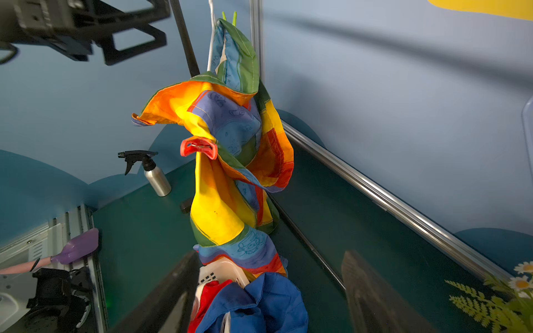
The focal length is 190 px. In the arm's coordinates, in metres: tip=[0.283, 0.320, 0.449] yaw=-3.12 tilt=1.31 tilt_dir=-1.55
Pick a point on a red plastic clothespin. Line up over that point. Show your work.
Red plastic clothespin: at (198, 148)
Spot straight below the gripper: below the image
Error right in the image ~ -0.068 m
Error up in the image ~ 0.104 m
Image right, in the arm's axes = (cos(yaw), sin(yaw)) = (cos(-3.12), sin(-3.12)) = (-1.000, -0.022)
Image up, in the arm's axes = (-sin(yaw), cos(yaw)) = (0.022, -1.000)
Move = error right * image right + error up * image up = -0.068 * (-1.000, -0.022) + 0.104 * (0.022, -1.000) = (0.070, -0.103) m
Target = tip + move = (0.283, 0.320) + (0.070, -0.103) = (0.353, 0.217) m
Distance to move = sqrt(0.070**2 + (-0.103)**2) = 0.125 m
Lined up already (within 0.02 m)? 0.125 >= 0.02, so no
